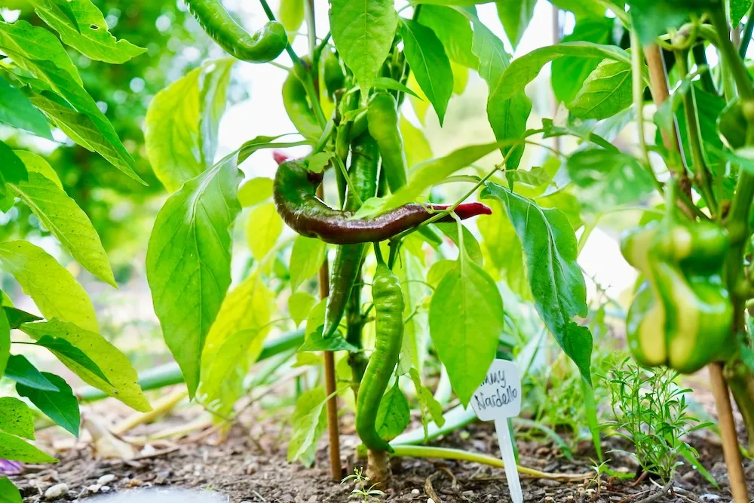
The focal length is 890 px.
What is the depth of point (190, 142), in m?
0.816
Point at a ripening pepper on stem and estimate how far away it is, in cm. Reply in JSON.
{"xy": [679, 295], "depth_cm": 46.5}
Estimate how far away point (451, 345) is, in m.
0.550
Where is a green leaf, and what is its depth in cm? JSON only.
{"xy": [194, 262], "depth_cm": 61.9}
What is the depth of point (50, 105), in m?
0.619
